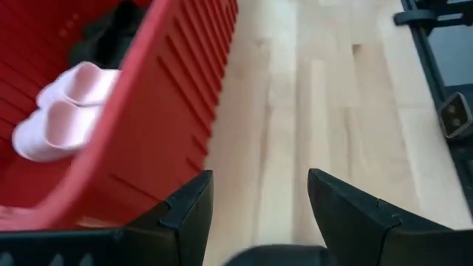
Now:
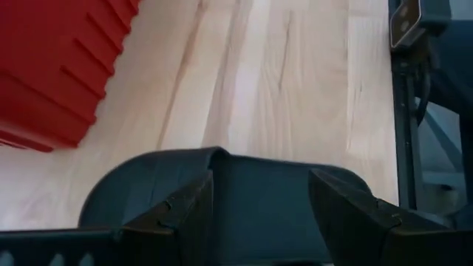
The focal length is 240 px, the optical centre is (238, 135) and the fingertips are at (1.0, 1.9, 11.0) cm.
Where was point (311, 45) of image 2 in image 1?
[370, 138]
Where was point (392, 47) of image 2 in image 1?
[447, 137]
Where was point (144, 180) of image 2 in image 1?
out of view
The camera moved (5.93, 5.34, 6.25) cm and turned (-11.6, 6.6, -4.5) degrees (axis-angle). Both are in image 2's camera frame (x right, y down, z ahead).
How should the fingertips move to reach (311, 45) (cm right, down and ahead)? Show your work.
In image 1: (370, 138)
Lens distortion: small
Corrected for the turn = (370, 138) rotated by (11.6, -6.6, 4.5) degrees = (339, 99)
Shift in y = 99 - 45 = 54 px
Pixels from centre = 99 - 135 = -36 px
Depth = (focal length × move down - pixels from centre × move ahead) / shift = (240 × 5.34 - (-36) × 6.25) / 54 = (1281.6 - (-225)) / 54 = 1506.6 / 54 = 27.9 cm
Right of the camera = (x - centre x) × depth / focal length = (311 - 238) × 27.9 / 240 = 8.5 cm
Down from the camera = (y - centre y) × depth / focal length = (45 - 135) × 27.9 / 240 = -10.5 cm
Offset = (right, down, depth) - fingertips = (8.5, -10.5, 27.9) - (1.0, 1.9, 11.0) = (7.5, -12.4, 16.9) cm
Between the fingers? no
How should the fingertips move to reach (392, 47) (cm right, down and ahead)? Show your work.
In image 1: (447, 137)
Lens distortion: small
Corrected for the turn = (447, 137) rotated by (11.6, -6.6, 4.5) degrees = (406, 104)
Shift in y = 104 - 47 = 57 px
Pixels from centre = 104 - 135 = -31 px
Depth = (focal length × move down - pixels from centre × move ahead) / shift = (240 × 5.34 - (-31) × 6.25) / 57 = (1281.6 - (-193.75)) / 57 = 1475.35 / 57 = 25.9 cm
Right of the camera ≈ 16.8 cm
Down from the camera ≈ -9.6 cm
Offset = (right, down, depth) - fingertips = (16.8, -9.6, 25.9) - (1.0, 1.9, 11.0) = (15.8, -11.5, 14.9) cm
Between the fingers? no
